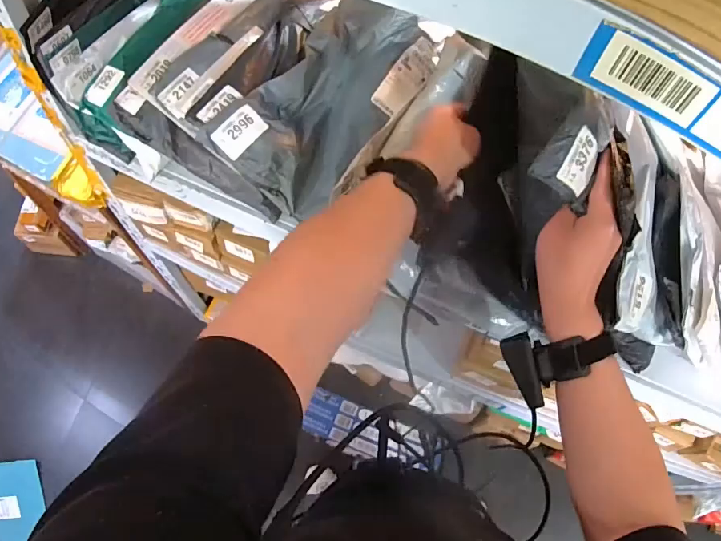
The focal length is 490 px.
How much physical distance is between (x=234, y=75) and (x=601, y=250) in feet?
1.470

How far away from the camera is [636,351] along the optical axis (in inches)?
19.92

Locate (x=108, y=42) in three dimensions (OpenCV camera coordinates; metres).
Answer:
(-0.375, -0.324, 0.591)

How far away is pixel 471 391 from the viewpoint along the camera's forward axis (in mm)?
876

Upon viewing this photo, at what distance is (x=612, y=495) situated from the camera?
0.326 meters

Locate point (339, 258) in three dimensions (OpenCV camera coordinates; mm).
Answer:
(-14, -8, 338)

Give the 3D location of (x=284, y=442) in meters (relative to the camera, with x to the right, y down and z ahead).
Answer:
(-0.050, 0.107, 0.294)

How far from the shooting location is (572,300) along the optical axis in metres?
0.393

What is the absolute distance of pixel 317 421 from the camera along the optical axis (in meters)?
1.375

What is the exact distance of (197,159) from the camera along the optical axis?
22.28 inches

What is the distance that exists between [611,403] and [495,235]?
0.236 meters

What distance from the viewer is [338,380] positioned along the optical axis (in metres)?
1.411

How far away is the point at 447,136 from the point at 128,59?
0.472 metres

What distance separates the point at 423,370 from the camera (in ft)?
3.007

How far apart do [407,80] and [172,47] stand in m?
0.291

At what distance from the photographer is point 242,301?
314mm
